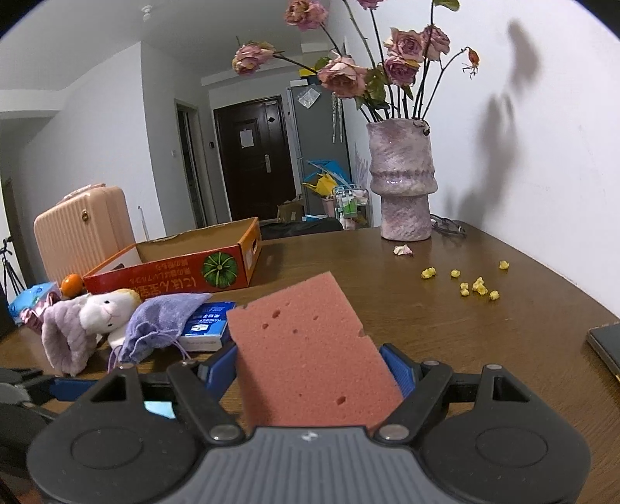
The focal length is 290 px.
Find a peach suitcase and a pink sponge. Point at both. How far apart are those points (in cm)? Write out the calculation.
Peach suitcase: pixel (83, 229), depth: about 53.6 cm
Pink sponge: pixel (310, 349), depth: about 12.7 cm
Offset in the image plane: about 57.6 cm
Depth offset = 53.6 - 12.7 = 40.9 cm
Distance = sqrt(offset in the image plane^2 + depth offset^2) = sqrt(57.6^2 + 40.9^2) = 70.6 cm
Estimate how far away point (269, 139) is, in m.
4.292
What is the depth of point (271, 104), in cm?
403.9
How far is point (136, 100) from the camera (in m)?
2.090
